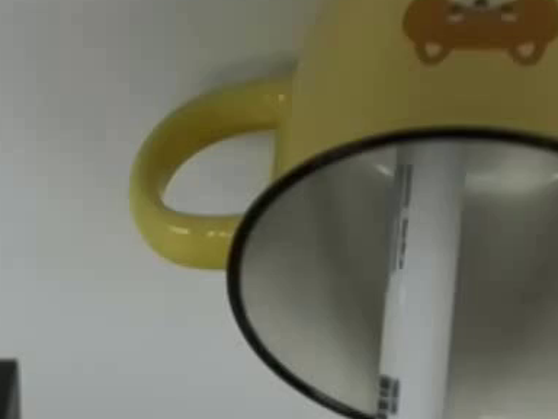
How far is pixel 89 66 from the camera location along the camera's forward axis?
302 mm

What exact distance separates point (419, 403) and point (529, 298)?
38 millimetres

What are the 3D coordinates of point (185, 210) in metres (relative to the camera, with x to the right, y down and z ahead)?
(-0.030, 0.000, 0.332)

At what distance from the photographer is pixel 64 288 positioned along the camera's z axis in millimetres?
378

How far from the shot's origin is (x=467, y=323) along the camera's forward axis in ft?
0.843

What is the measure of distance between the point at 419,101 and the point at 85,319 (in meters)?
0.218

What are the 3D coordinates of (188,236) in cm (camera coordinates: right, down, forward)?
(-2.1, 0.6, 24.5)

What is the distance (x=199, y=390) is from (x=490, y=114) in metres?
0.240

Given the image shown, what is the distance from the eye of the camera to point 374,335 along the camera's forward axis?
25.8 cm

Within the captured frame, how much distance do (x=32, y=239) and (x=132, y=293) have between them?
41 millimetres

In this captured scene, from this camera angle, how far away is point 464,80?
20.5 centimetres

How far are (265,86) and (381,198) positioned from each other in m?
0.040

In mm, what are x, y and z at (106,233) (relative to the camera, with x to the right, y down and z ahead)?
(-58, 8, 353)

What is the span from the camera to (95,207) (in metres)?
0.344

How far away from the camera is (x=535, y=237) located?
10.40 inches

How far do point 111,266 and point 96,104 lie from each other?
0.241 ft

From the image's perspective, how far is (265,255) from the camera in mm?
231

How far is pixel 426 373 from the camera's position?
243 millimetres
